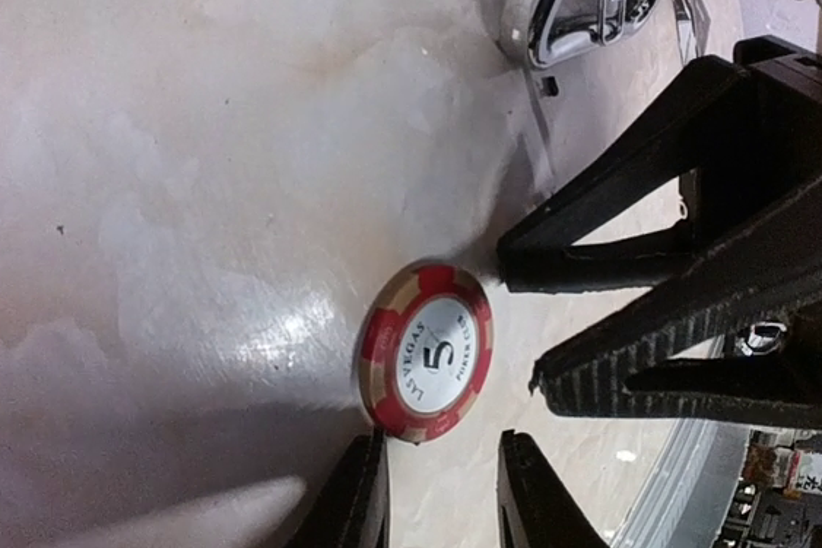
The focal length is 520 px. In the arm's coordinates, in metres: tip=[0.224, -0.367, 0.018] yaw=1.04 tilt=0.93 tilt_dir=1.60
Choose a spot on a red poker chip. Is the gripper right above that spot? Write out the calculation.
Red poker chip: pixel (425, 355)
Going straight down, the gripper lands at: (406, 441)
Error right in the image ≈ 0.006 m
Error up in the image ≈ 0.017 m
Image right, in the arm's axes = (cos(yaw), sin(yaw)) = (cos(1.04), sin(1.04)) = (0.506, 0.862)
Image up, in the arm's axes = (-sin(yaw), cos(yaw)) = (-0.862, 0.506)
Move = error right × image right + error up × image up = 0.006 × (0.506, 0.862) + 0.017 × (-0.862, 0.506) = (-0.012, 0.014) m
New position = tip + move = (0.224, -0.367) + (-0.012, 0.014) = (0.212, -0.353) m
Distance to move = √((-0.012)² + 0.014²) = 0.018 m
Lined up (within 0.02 m)? 0.018 < 0.02, so yes
